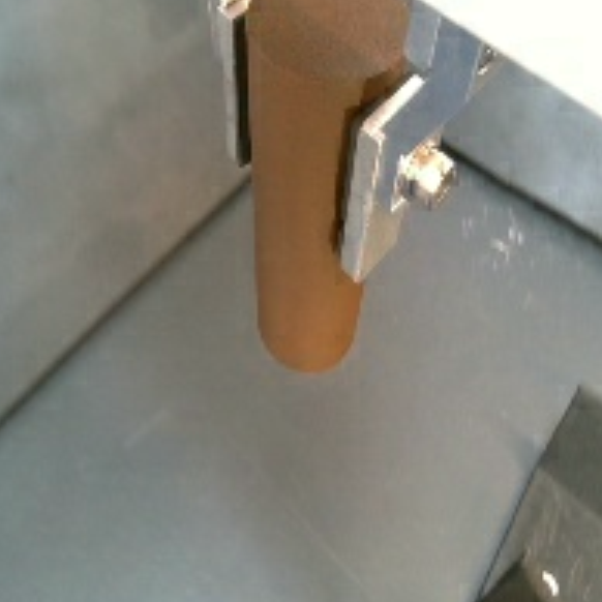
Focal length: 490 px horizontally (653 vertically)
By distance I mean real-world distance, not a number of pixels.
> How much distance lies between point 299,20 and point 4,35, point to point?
24.5 cm
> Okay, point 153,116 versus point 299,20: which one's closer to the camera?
point 299,20
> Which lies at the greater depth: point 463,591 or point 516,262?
point 516,262
